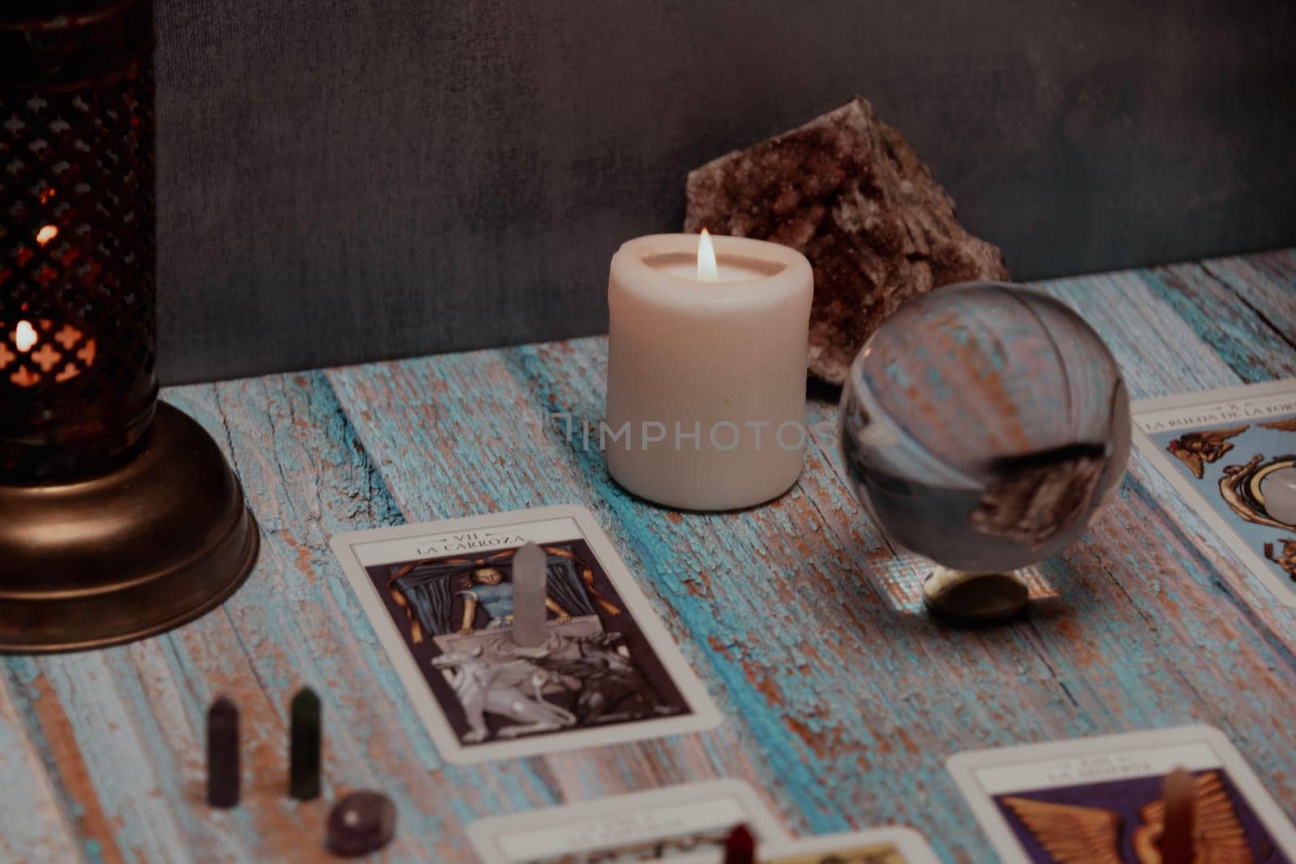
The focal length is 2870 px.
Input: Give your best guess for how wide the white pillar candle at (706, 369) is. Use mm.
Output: About 57 mm.
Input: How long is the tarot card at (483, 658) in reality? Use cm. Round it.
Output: About 12 cm.
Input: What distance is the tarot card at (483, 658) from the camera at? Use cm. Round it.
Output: About 78 cm.
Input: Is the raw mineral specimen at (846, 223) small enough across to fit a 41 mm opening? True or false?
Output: False.
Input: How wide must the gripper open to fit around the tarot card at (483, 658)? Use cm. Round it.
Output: About 8 cm.
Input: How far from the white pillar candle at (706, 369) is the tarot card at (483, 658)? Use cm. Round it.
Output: About 11 cm.
